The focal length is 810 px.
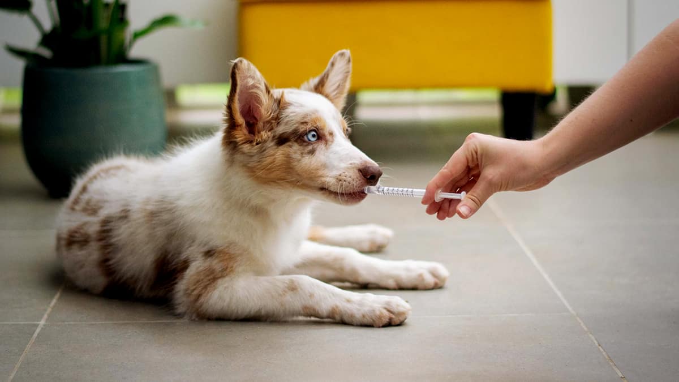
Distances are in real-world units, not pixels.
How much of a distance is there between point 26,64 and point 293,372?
7.44ft

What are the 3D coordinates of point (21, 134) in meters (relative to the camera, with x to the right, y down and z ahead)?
(-1.39, -0.25, 3.55)

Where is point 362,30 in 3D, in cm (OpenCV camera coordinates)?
(11, -76, 387)

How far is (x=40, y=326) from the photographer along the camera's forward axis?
7.12ft

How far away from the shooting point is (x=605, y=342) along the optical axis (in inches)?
79.3

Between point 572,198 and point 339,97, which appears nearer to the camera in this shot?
point 339,97

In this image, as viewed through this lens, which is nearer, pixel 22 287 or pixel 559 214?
pixel 22 287

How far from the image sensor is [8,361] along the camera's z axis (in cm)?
194

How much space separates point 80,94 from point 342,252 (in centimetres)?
158

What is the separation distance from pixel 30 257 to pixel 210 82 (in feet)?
5.86

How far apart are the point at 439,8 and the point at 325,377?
8.01 ft

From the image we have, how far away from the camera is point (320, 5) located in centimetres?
382

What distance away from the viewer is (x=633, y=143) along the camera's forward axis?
14.6 ft

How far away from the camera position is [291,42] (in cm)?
387

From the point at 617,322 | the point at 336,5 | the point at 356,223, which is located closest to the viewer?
the point at 617,322

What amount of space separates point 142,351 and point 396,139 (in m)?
2.91

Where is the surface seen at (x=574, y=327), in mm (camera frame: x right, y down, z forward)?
(612, 357, 2115)

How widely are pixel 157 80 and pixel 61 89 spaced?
16.8 inches

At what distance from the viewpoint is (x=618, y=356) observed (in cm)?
193

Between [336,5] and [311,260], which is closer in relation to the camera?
[311,260]

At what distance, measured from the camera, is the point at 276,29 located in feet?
12.6

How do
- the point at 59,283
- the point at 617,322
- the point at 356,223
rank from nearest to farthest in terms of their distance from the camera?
1. the point at 617,322
2. the point at 59,283
3. the point at 356,223

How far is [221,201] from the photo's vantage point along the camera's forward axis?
2.27 m
